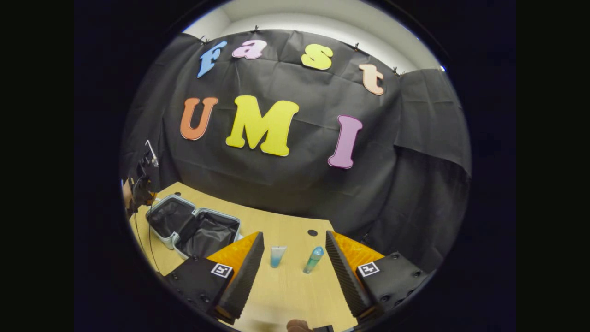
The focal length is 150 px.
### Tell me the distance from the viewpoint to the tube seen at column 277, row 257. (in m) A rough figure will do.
About 0.38 meters.

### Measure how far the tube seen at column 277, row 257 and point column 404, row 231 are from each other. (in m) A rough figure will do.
About 0.83 meters.

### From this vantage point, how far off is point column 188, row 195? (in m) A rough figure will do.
About 0.71 meters.

